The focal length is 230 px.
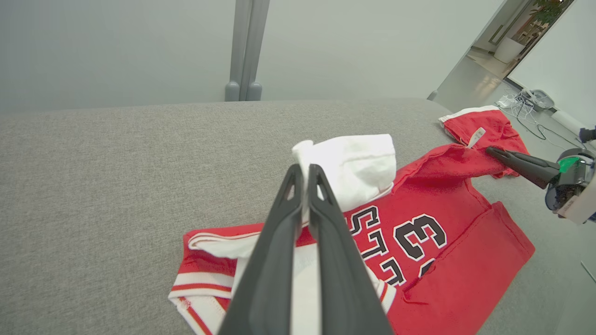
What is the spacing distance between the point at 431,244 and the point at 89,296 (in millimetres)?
327

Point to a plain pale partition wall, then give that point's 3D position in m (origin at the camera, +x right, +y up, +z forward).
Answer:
(116, 47), at (-0.385, 0.236, 0.461)

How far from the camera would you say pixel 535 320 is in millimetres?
255

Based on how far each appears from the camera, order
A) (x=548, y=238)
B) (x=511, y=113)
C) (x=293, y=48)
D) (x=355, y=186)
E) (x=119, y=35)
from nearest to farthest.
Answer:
(x=355, y=186), (x=548, y=238), (x=119, y=35), (x=293, y=48), (x=511, y=113)

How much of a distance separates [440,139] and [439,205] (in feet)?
0.69

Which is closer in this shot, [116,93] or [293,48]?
[116,93]

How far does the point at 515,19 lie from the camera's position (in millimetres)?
3624

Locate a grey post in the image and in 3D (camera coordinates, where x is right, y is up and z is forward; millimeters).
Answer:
[241,45], at (-146, 290, 576)

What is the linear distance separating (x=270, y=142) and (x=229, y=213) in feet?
0.40

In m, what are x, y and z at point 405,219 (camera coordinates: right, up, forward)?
(0.133, -0.076, 0.277)

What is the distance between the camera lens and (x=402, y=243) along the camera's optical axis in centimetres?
25.3

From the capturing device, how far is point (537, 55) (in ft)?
9.60

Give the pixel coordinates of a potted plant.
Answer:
[550,5]

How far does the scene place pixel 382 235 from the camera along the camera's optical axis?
253 mm

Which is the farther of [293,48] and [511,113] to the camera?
[511,113]

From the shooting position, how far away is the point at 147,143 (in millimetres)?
256

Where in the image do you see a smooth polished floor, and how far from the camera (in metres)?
(470, 78), 2.759 metres

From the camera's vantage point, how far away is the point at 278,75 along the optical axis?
2.263 ft

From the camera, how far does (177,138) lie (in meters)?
0.27

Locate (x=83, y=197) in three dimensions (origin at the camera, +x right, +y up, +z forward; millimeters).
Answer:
(-193, -35, 194)

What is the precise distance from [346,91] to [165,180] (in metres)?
0.78
